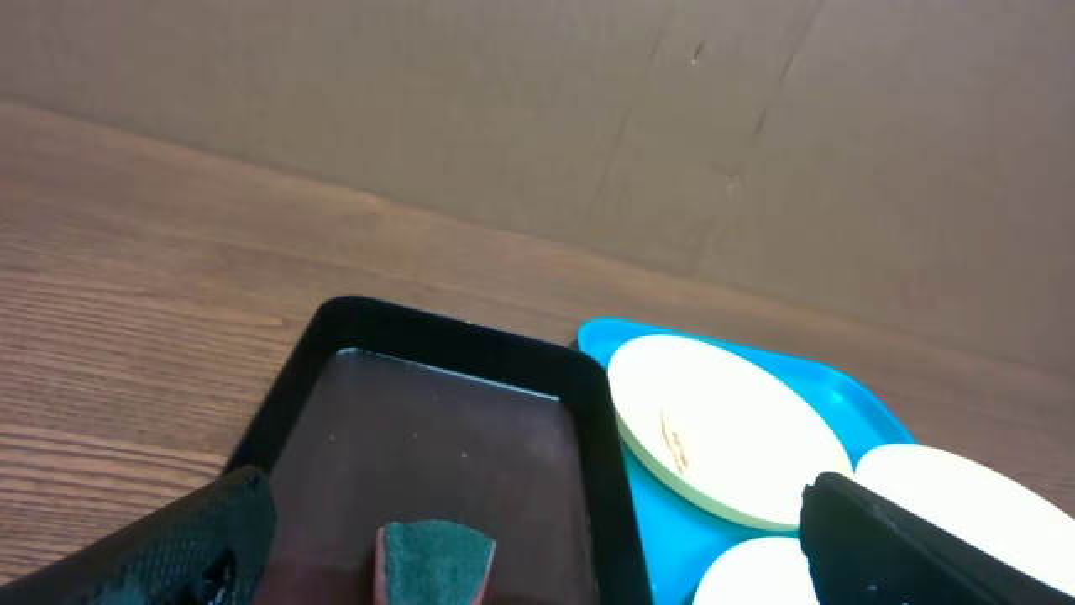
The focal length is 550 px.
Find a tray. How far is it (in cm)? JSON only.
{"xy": [434, 417], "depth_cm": 33.3}
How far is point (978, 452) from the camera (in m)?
0.521
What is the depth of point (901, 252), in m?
0.689
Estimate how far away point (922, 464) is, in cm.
42.0
